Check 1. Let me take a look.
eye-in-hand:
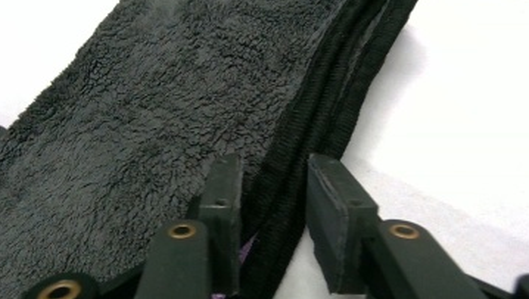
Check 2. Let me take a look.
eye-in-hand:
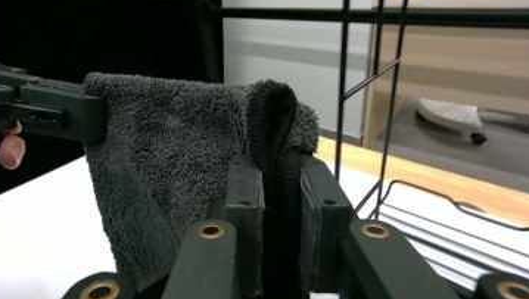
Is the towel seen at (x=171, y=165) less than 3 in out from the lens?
No.
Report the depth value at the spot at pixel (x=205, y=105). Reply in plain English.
Judging by eye, the spot at pixel (x=205, y=105) is 5.0 in from the camera.
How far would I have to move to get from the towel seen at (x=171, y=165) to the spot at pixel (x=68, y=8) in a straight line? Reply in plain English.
A string stretched from the towel seen at (x=171, y=165) to the spot at pixel (x=68, y=8) would measure 54.4 in.
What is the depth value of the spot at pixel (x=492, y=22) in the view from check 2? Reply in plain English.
Relative to the camera, the spot at pixel (x=492, y=22) in the view from check 2 sits at a depth of 34.2 in.
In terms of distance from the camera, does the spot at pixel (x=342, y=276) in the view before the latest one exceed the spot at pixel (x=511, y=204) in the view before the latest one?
No.
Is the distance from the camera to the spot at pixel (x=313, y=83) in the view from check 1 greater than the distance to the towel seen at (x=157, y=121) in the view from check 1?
No.
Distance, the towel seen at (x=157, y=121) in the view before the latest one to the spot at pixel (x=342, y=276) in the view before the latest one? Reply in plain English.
The estimated distance from the spot at pixel (x=342, y=276) in the view before the latest one to the towel seen at (x=157, y=121) in the view before the latest one is 3.7 in.
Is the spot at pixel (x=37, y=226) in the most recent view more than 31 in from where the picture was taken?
No.
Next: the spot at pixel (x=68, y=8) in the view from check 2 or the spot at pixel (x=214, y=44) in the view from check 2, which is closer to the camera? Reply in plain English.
In the depth comparison of the spot at pixel (x=68, y=8) in the view from check 2 and the spot at pixel (x=214, y=44) in the view from check 2, the closer one is the spot at pixel (x=68, y=8) in the view from check 2.
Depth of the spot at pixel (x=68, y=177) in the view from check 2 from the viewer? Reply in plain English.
In camera coordinates, the spot at pixel (x=68, y=177) in the view from check 2 has a depth of 19.8 in.
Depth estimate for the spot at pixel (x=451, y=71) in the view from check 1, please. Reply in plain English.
From the lens, the spot at pixel (x=451, y=71) in the view from check 1 is about 5.4 in away.
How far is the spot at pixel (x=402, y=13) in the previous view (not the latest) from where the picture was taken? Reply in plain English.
From the lens, the spot at pixel (x=402, y=13) in the previous view (not the latest) is about 4.9 in away.
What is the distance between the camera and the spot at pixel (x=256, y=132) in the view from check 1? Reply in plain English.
The depth of the spot at pixel (x=256, y=132) in the view from check 1 is 4.4 in.
